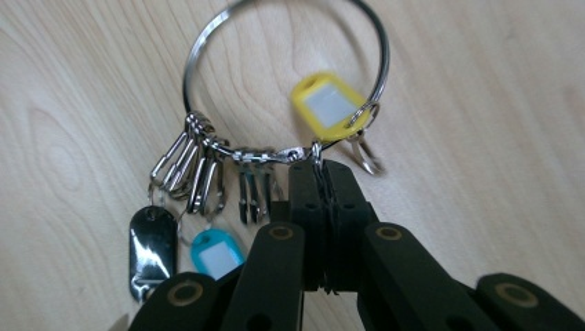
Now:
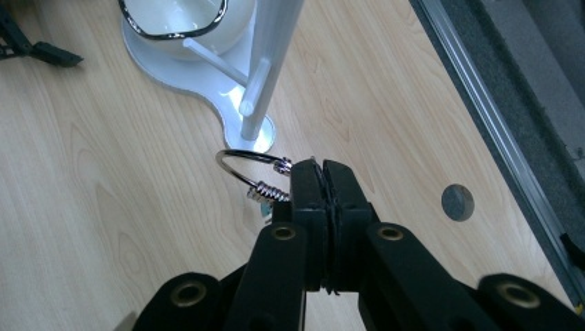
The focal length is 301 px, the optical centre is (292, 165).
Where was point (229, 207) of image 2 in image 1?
[258, 35]
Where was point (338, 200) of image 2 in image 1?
on the gripper
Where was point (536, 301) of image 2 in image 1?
on the gripper
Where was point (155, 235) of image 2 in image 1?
[103, 109]
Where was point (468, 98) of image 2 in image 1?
out of view
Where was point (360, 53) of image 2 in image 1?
out of view
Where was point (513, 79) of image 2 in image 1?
out of view
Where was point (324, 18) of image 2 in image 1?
out of view
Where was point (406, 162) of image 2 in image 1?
out of view
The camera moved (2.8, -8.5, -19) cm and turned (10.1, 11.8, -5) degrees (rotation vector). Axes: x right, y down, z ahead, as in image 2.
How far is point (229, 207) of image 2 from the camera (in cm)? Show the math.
Match in image 1: (258, 35)
Lens distortion: small
With the camera's turn undone = (258, 35) rotated by (-10.1, -11.8, 5) degrees = (206, 85)
Parallax in y = 85 - 207 = -122 px
Pixels from centre = 85 - 165 = -80 px
Depth = (focal length * move down - pixels from centre * move ahead) / parallax = (301 * (-8.5) - (-80) * (-19)) / (-122) = (-2558.5 - 1520) / (-122) = -4078.5 / (-122) = 33.4 cm
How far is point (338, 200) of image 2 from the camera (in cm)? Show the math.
Match in image 1: it moves with the camera, so can't triangulate
Estimated depth ~ 8.3 cm
